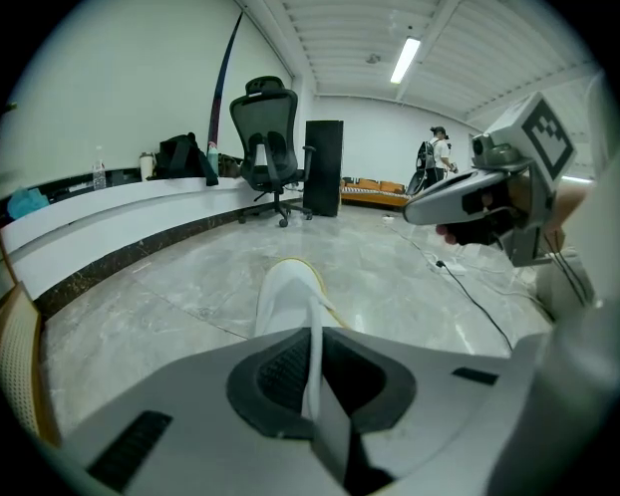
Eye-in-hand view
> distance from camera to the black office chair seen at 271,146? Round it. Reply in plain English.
Somewhere near 1.0 m.
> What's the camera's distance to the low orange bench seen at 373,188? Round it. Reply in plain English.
I'd say 3.2 m.
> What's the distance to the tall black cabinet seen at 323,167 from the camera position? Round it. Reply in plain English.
I'd estimate 1.5 m.
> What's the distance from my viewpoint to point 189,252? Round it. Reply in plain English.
About 0.7 m from the camera.
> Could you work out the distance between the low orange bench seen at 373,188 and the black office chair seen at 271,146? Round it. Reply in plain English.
That's roughly 2.9 m.
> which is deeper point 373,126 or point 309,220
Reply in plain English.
Point 373,126.
